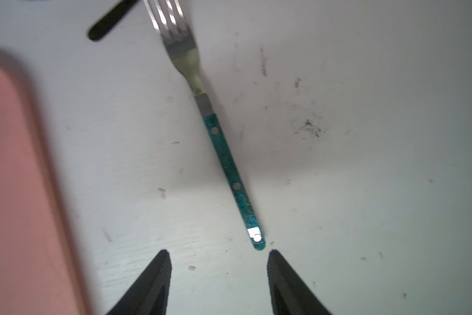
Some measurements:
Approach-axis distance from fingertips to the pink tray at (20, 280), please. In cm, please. About 2.7 centimetres, forward only.
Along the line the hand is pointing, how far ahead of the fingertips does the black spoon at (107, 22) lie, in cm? Roughly 10.7 centimetres.
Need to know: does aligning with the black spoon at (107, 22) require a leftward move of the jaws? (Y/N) Y
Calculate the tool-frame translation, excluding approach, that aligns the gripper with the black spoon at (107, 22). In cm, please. In the gripper frame, pointing the fingers straight at the black spoon at (107, 22) calls for a shift of 8.9 centimetres left and 11.4 centimetres up.
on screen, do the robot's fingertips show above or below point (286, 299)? The robot's fingertips appear above point (286, 299) in the photo.
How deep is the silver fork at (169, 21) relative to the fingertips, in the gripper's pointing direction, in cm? Still 11.2 centimetres.
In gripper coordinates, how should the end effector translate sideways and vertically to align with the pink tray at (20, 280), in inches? The alignment correction needed for the pink tray at (20, 280) in the tool frame is 6.6 inches left and 2.5 inches down.
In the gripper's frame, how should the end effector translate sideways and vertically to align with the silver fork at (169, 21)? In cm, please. Move the gripper 4.2 centimetres left and 11.5 centimetres up.
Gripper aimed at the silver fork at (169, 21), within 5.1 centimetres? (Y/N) N
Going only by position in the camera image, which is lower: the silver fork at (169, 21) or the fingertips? In the camera image, the fingertips appear lower than the silver fork at (169, 21).
